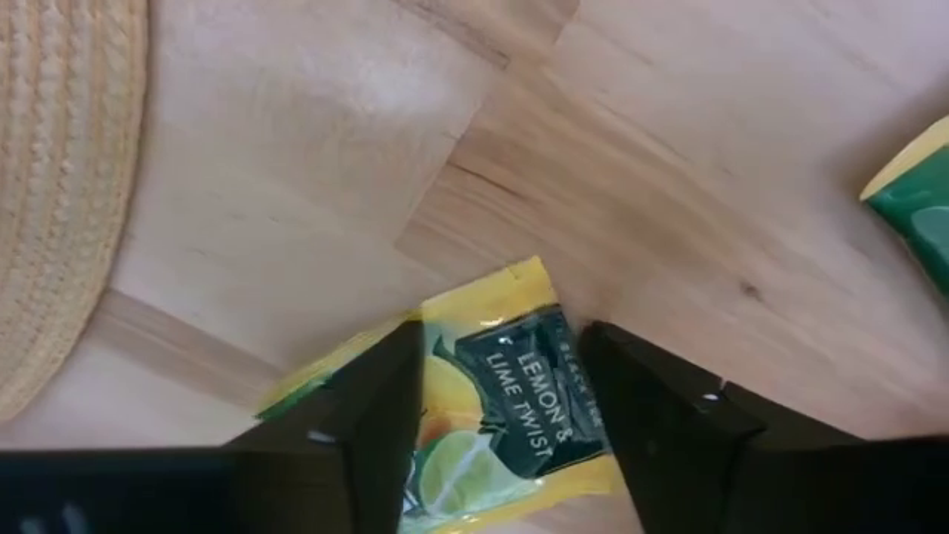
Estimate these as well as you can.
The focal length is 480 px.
> How far are the gripper fingertips from the green-yellow lemon sachet at x=510, y=430?
[A] 4.0 cm
[B] 2.1 cm
B
